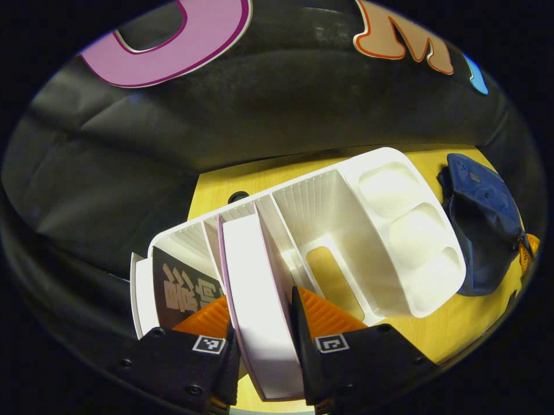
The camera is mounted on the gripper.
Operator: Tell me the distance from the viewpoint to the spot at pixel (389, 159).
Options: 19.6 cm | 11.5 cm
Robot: 19.6 cm
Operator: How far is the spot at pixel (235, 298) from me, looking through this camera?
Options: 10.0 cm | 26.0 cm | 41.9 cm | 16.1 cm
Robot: 10.0 cm
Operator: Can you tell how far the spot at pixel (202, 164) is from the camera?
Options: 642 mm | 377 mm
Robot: 377 mm
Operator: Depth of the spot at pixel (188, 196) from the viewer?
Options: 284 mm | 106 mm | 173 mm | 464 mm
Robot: 464 mm
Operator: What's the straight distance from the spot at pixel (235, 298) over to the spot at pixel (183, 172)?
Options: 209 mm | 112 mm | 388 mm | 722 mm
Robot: 388 mm
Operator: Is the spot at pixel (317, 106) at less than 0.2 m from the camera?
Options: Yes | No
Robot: No
